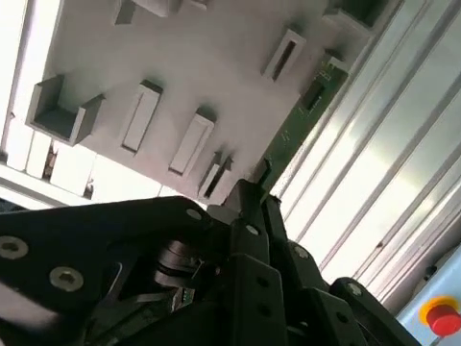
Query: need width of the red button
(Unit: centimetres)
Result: 2.7 cm
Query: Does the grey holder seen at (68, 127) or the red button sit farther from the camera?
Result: The red button
